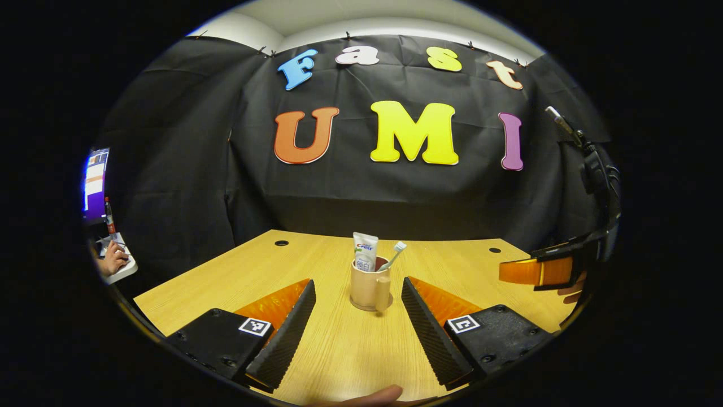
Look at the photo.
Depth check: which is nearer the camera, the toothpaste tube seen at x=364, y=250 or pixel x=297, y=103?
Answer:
The toothpaste tube seen at x=364, y=250
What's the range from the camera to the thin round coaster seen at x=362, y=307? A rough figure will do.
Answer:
About 321 millimeters
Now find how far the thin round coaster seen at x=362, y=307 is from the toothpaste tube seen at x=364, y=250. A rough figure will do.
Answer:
About 144 millimeters
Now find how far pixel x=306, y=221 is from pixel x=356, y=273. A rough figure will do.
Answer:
About 466 millimeters
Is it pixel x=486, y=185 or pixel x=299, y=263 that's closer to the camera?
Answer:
Pixel x=299, y=263
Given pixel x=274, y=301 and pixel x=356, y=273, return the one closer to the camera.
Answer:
Pixel x=274, y=301
